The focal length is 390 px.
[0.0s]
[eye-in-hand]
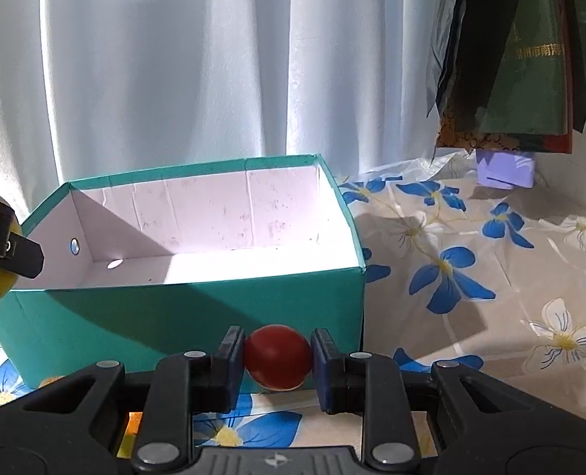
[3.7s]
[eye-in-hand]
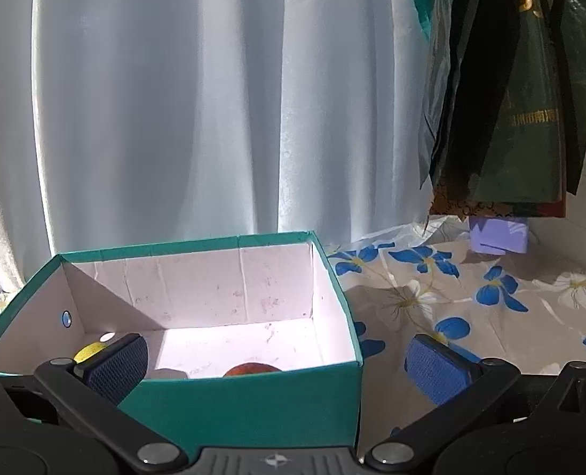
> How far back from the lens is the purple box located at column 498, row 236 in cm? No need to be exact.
43 cm.
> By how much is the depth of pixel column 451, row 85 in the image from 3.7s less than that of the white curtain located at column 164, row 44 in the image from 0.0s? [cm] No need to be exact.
13 cm.
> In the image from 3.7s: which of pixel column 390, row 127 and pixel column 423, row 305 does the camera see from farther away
Pixel column 390, row 127.
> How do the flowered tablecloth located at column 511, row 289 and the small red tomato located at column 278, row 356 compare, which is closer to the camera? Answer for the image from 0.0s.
The small red tomato.
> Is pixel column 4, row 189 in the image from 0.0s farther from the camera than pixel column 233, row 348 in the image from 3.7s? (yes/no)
Yes.
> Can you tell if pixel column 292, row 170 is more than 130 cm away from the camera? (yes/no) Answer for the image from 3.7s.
No.
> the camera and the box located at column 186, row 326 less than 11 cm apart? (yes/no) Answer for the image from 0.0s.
No.
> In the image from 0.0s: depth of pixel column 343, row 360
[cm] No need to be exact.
10 cm.
